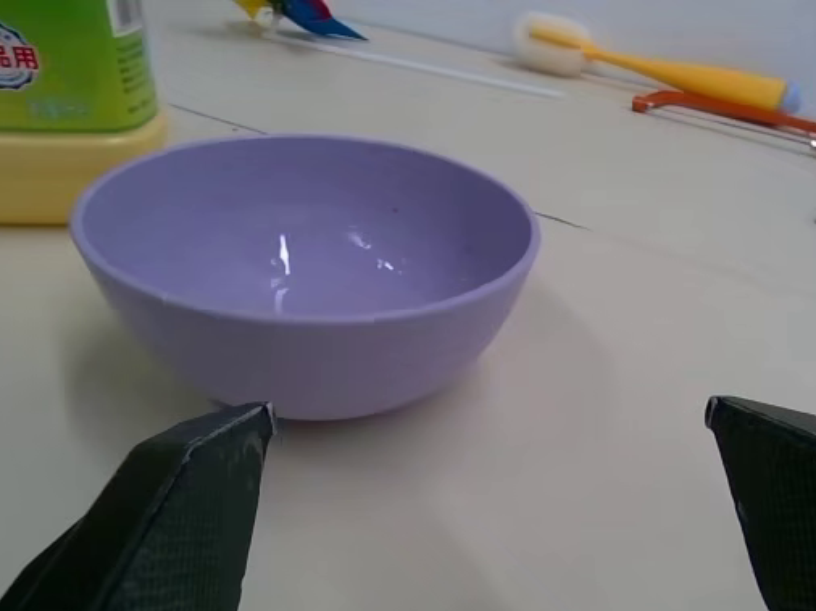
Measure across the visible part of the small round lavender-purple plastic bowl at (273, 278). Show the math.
True span ≈ 10.7 cm
Edge pixels: (95, 278), (524, 278)
Apparent span = 524 - 95 = 429 px
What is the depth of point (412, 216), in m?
0.241
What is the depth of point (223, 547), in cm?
8.0
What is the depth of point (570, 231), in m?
0.333
